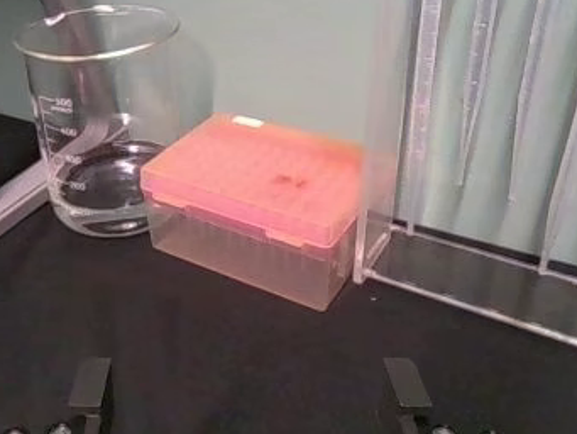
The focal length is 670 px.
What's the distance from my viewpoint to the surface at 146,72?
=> Approx. 13.5 in.
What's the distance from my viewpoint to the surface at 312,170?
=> Approx. 14.1 in.
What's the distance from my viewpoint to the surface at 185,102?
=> Approx. 17.2 in.
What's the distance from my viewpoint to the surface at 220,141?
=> Approx. 15.0 in.
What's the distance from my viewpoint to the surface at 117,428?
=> Approx. 11.1 in.
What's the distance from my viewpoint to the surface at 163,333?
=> Approx. 13.0 in.
